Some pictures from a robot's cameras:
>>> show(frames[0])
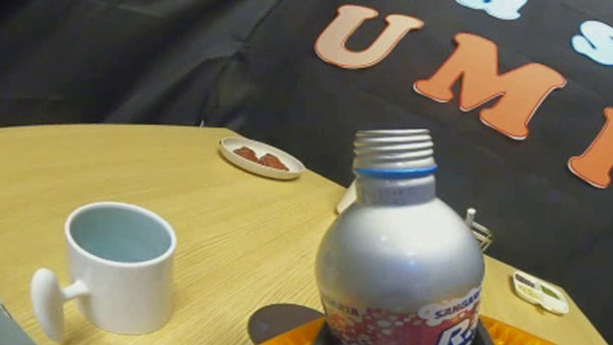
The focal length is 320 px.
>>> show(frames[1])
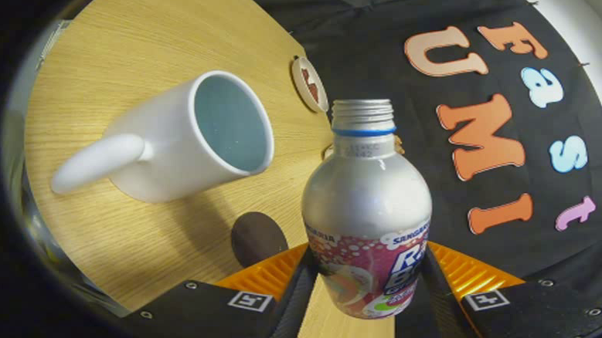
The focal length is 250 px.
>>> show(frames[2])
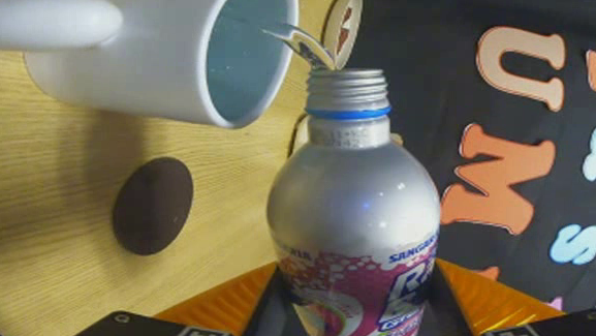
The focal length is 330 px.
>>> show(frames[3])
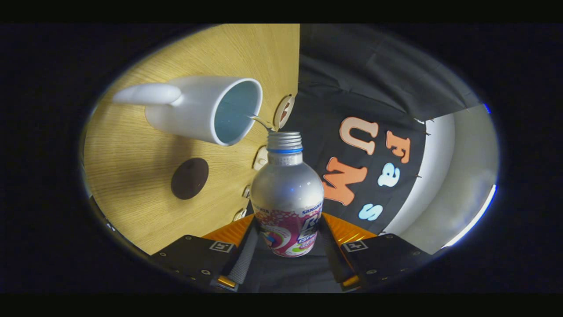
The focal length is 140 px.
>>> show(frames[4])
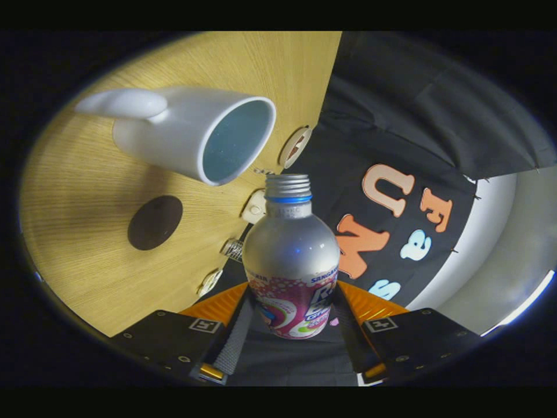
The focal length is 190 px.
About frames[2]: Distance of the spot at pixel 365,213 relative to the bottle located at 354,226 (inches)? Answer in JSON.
{"estimate_in": 0.2}
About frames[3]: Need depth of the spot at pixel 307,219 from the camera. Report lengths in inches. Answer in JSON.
{"estimate_in": 4.4}
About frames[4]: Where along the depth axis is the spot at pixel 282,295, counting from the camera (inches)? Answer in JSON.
{"estimate_in": 4.2}
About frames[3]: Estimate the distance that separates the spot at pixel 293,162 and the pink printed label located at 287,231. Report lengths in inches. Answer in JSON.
{"estimate_in": 2.9}
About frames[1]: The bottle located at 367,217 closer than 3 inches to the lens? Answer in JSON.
{"estimate": false}
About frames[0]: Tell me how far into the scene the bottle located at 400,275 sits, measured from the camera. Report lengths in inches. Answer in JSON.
{"estimate_in": 3.7}
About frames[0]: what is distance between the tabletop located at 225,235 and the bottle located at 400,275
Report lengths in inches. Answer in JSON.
{"estimate_in": 14.5}
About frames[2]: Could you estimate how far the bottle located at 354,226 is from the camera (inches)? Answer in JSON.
{"estimate_in": 4.0}
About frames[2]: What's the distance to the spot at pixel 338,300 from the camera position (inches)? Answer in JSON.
{"estimate_in": 4.6}
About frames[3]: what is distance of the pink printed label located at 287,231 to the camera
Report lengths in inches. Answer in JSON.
{"estimate_in": 4.5}
